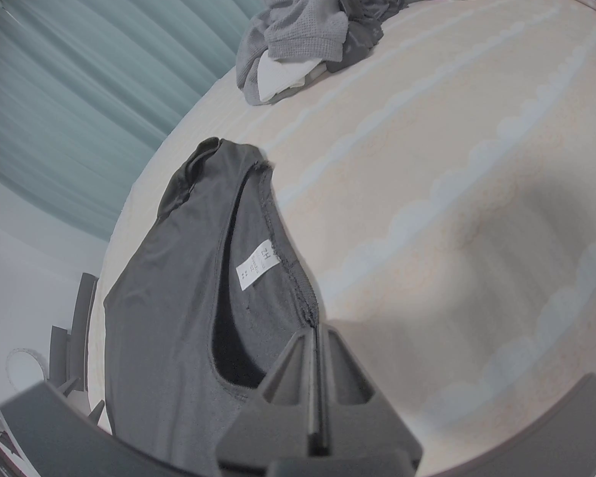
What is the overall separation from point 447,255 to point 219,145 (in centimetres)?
26.6

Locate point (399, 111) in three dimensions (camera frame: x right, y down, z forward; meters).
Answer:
(0.072, -0.091, 0.115)

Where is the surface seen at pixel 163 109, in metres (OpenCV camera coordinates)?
(-0.964, -0.882, 1.063)

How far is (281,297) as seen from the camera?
111 millimetres

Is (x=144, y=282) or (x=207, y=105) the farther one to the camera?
(x=207, y=105)

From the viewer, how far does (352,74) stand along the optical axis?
0.16 metres

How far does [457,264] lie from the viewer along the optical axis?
7.0 cm

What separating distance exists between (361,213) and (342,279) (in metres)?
0.04

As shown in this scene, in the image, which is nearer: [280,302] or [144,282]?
[280,302]

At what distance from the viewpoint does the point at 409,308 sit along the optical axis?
77 millimetres

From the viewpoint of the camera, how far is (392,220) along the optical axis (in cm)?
9.5

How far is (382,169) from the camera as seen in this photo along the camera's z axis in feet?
0.35

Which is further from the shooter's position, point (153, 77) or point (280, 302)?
point (153, 77)

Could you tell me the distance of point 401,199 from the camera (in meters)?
0.10

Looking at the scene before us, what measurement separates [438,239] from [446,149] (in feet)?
0.18

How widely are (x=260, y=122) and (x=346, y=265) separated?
22.2 cm

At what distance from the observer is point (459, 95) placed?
0.09m

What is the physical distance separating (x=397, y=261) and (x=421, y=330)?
0.108 feet

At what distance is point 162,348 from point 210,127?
0.42m

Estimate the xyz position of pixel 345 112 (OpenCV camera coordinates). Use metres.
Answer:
(0.040, -0.108, 0.147)

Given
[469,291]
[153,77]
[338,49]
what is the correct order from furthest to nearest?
[153,77] → [338,49] → [469,291]

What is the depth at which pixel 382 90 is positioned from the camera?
0.13m

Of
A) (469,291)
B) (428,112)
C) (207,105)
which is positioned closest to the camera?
(469,291)
